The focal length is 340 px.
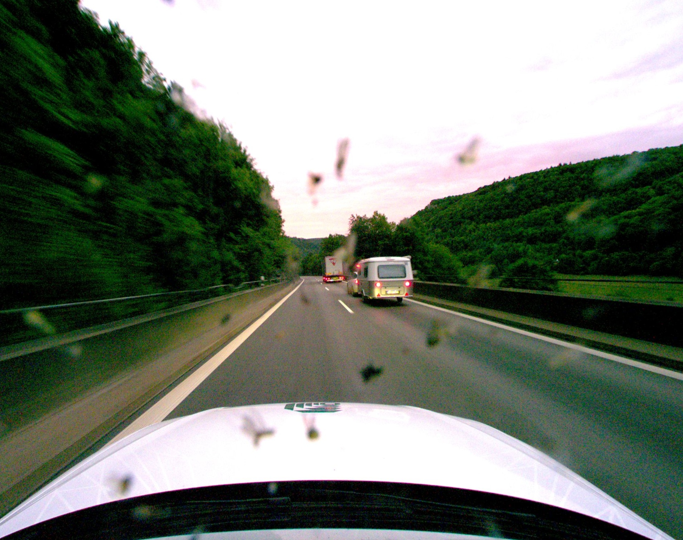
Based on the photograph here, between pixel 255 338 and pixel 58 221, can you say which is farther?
pixel 58 221

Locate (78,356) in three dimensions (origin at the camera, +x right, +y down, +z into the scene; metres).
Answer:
(-3.11, 1.00, 3.71)

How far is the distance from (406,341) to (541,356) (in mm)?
2458

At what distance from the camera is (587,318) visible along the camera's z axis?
8.21 meters

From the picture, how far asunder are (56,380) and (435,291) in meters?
16.0

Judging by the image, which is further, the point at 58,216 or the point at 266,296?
the point at 266,296

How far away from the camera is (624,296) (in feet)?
25.7

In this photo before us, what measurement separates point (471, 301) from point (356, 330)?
655 centimetres

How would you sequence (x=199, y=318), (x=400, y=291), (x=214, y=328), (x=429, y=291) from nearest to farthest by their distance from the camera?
1. (x=199, y=318)
2. (x=214, y=328)
3. (x=400, y=291)
4. (x=429, y=291)

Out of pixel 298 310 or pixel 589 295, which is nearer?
pixel 589 295

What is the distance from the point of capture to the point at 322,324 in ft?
33.7

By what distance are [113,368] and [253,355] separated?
8.15ft

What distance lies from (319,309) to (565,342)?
354 inches

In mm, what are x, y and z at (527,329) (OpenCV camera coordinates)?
(4582, 1474, 9027)

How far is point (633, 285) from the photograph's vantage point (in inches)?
288

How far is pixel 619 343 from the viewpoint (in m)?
6.65

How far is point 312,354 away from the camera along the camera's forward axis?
21.4 ft

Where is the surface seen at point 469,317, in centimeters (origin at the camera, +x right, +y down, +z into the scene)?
(404, 150, 1144)

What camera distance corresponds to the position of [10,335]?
6.66 metres

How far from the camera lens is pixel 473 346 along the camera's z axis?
7.09m

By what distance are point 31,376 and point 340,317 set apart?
9.40m

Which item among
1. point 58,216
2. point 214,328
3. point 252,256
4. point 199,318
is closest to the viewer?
point 199,318

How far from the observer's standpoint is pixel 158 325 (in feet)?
19.1
